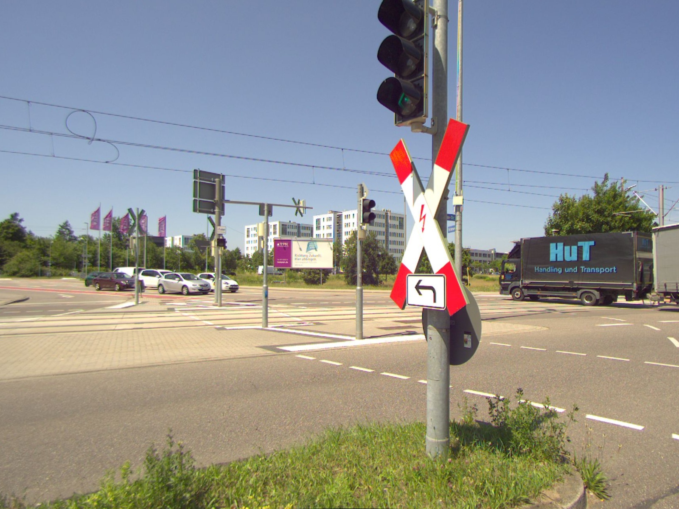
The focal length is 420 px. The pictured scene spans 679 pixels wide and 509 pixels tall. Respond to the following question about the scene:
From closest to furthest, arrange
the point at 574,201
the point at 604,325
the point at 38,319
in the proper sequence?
the point at 604,325, the point at 38,319, the point at 574,201

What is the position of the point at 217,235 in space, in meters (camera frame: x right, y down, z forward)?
(-6.34, -0.95, 21.89)

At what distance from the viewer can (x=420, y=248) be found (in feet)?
10.1

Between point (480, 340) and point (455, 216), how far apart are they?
535 centimetres

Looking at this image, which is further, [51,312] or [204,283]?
[204,283]

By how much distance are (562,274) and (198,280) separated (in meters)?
22.8

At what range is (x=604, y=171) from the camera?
131 ft

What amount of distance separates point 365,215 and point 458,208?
16.5 feet

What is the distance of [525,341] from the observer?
28.3 ft

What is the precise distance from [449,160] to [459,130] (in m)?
0.21

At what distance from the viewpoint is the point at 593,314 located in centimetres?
1487

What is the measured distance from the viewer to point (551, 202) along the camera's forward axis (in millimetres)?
38936

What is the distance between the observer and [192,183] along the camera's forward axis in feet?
70.4

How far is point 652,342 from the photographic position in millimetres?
8447

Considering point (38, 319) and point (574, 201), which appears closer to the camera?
point (38, 319)

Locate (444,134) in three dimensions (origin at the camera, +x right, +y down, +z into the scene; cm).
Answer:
(70, -77, 276)

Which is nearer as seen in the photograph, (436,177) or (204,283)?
(436,177)

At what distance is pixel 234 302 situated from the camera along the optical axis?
20044mm

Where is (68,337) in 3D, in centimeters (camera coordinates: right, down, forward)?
(-626, 185, 985)

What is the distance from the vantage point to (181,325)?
12361mm

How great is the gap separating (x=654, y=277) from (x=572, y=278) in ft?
12.3

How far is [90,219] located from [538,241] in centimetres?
6806

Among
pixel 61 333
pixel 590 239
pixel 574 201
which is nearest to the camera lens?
pixel 61 333
